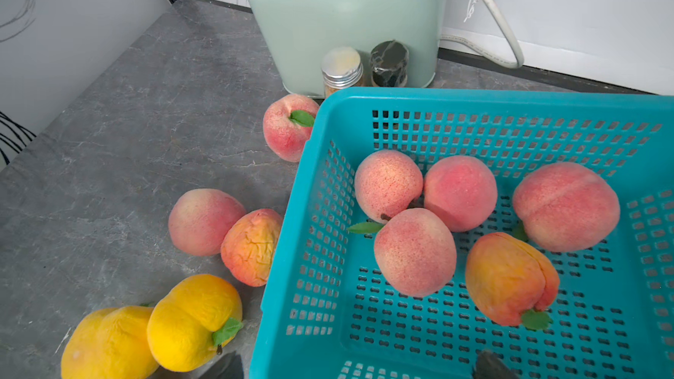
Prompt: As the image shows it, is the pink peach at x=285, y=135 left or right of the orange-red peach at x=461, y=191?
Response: left

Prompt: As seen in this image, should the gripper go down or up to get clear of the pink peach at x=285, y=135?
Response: down

